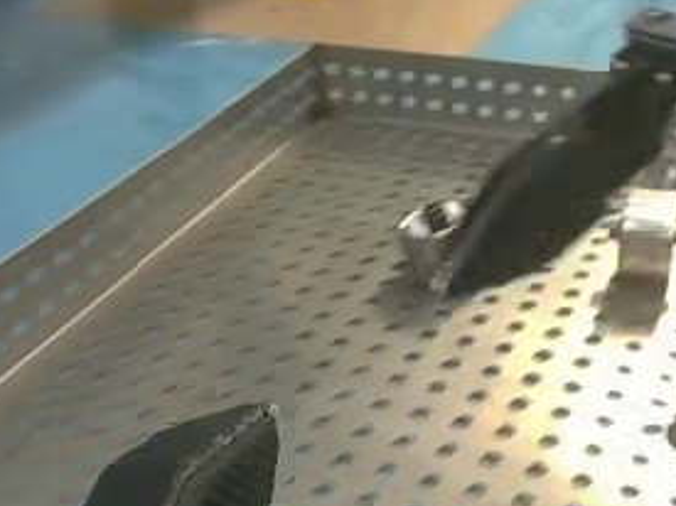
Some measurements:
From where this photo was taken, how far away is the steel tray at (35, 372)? 366 mm
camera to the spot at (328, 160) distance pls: 502 mm
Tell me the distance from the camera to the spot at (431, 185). 468 mm
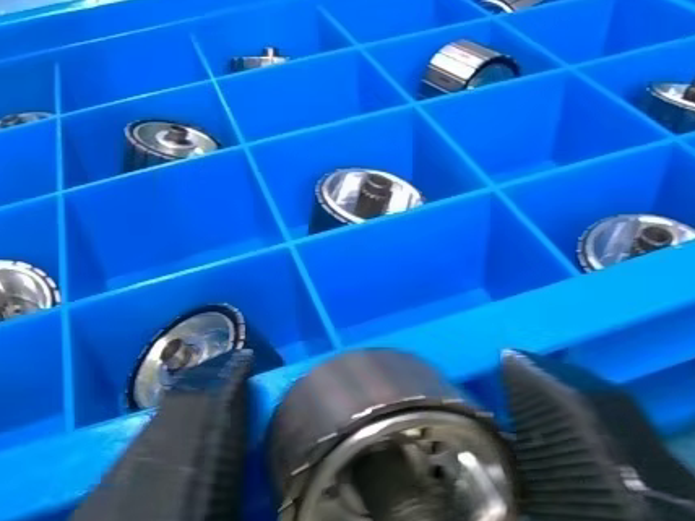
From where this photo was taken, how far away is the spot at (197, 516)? 60 mm
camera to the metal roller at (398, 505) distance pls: 75 mm
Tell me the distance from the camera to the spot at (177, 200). 190 mm
